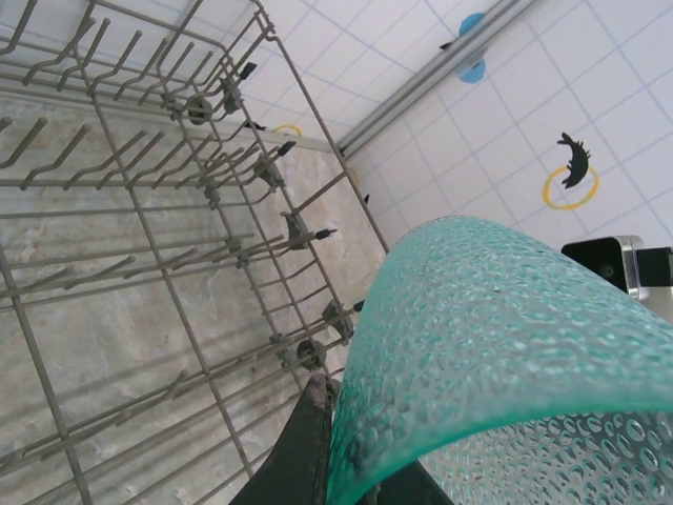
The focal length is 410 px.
* **range to the teal cup at (505, 337):** 6 centimeters.
* **the spot at (525, 182) observed depth:** 67 centimeters.
* **nearer item, the spot at (452, 424) vs the spot at (363, 80):** The spot at (452, 424).
* **point-to-point distance the teal cup at (505, 337)–the spot at (63, 435):** 30 centimeters.
* **the spot at (441, 153) depth estimate:** 75 centimeters.
* **depth reading for the spot at (67, 338):** 31 centimeters.
* **the spot at (63, 435) range from camera:** 26 centimeters.
* **estimated depth of the spot at (113, 431):** 30 centimeters.
